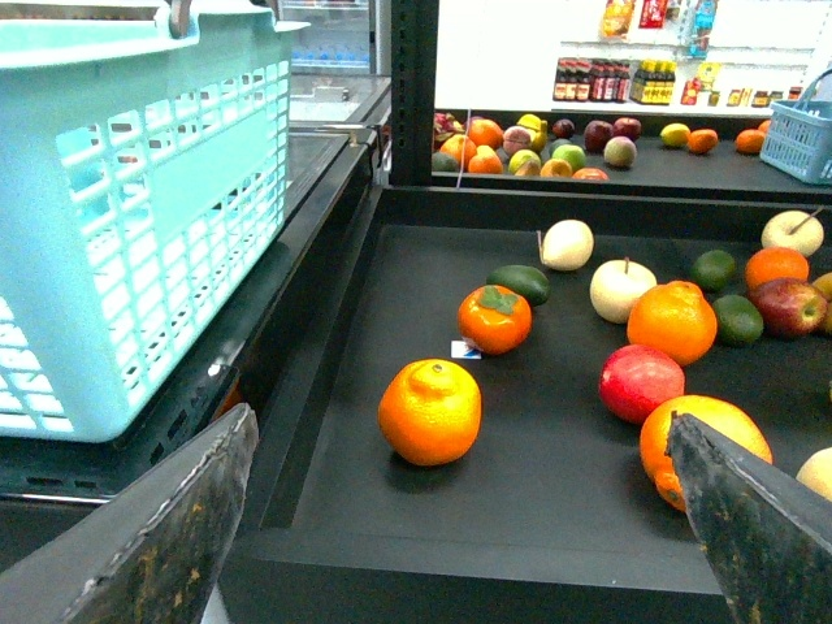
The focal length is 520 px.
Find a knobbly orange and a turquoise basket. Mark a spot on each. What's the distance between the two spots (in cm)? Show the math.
Knobbly orange: at (430, 412), depth ≈ 46.6 cm
Turquoise basket: at (130, 221), depth ≈ 26.4 cm
Gap in the image plane ≈ 20.9 cm
Depth gap = 46.6 − 26.4 = 20.2 cm
Straight-line distance = √(gap in the image plane² + depth gap²) = √(20.9² + 20.2²) = 29.1 cm
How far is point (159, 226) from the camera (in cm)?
29.0
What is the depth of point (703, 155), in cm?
142.5
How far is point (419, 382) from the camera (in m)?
0.476
